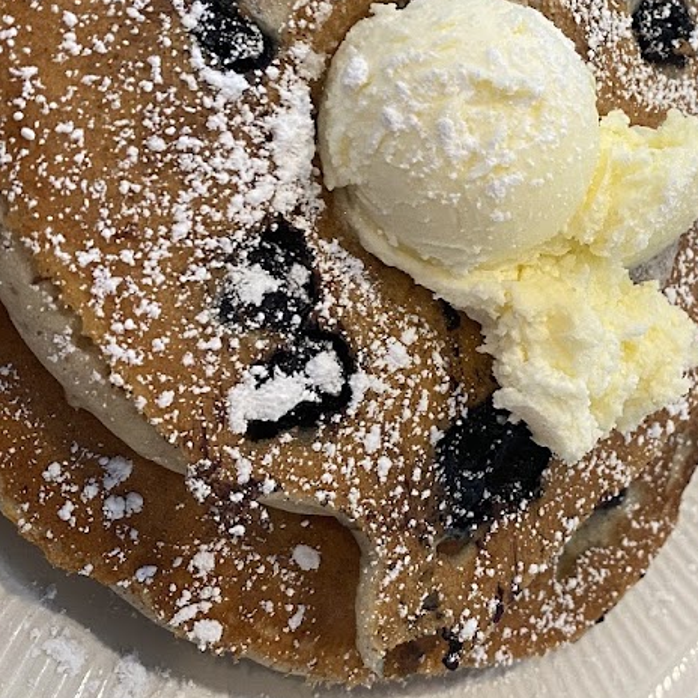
- deeper object, pixel (602, 575) vs the scoop of whipped butter: pixel (602, 575)
- camera range to pixel (143, 516) (cm): 26.2
- pixel (15, 60) distance to camera (cm): 23.8
